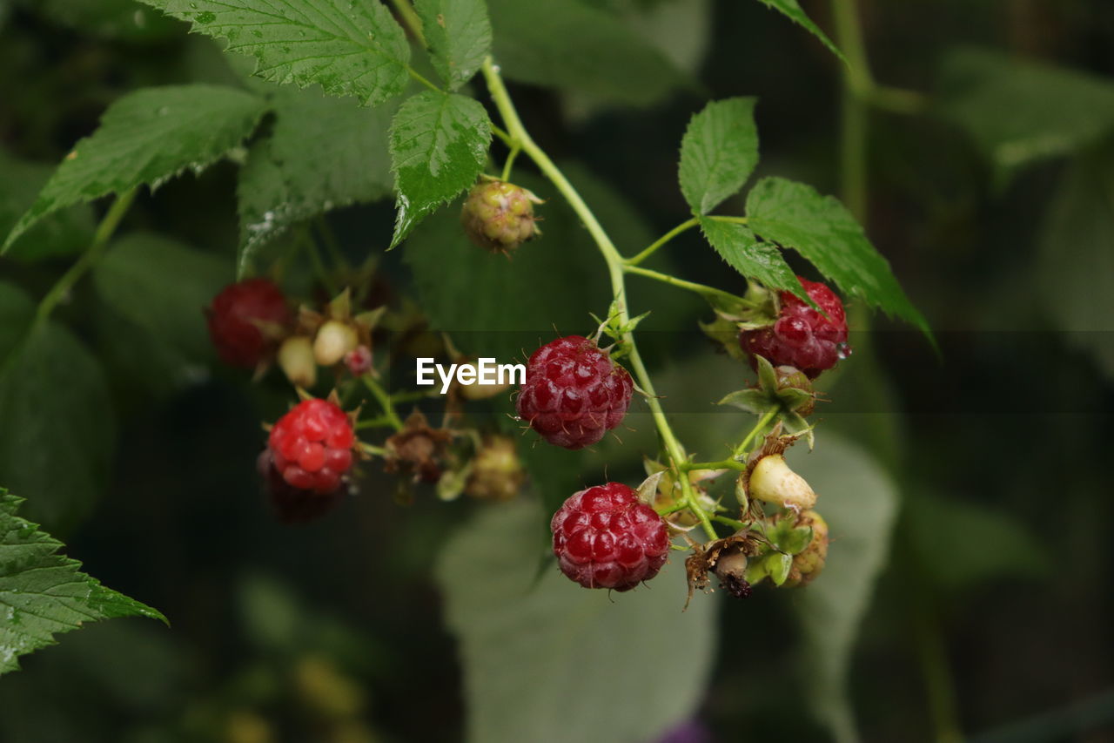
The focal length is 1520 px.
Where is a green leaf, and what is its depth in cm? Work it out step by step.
Location: (842, 570)
Edges: (834, 735), (851, 445)
Apparent span = √((851 - 834)² + (735 - 445)²) = 290 px
Real span ≈ 6.4 cm
Distance from the camera = focal length · real span / apparent span = 1520 · 6.4 / 290 = 33.5 cm
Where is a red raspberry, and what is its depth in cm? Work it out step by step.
Location: (573, 393)
Edges: (518, 395), (633, 388)
Apparent span = √((633 - 518)² + (395 - 388)²) = 115 px
Real span ≈ 1.5 cm
Distance from the camera = focal length · real span / apparent span = 1520 · 1.5 / 115 = 19.8 cm
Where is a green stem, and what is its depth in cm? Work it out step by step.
Location: (614, 273)
Edges: (490, 59), (714, 537)
Apparent span = √((714 - 490)² + (537 - 59)²) = 528 px
Real span ≈ 7.6 cm
Distance from the camera = focal length · real span / apparent span = 1520 · 7.6 / 528 = 21.9 cm
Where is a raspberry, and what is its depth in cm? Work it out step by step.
Location: (608, 537)
Edges: (552, 521), (667, 555)
Apparent span = √((667 - 552)² + (555 - 521)²) = 120 px
Real span ≈ 1.5 cm
Distance from the camera = focal length · real span / apparent span = 1520 · 1.5 / 120 = 19.0 cm
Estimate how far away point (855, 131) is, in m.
0.388
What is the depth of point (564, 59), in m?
0.276
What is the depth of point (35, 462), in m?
0.256
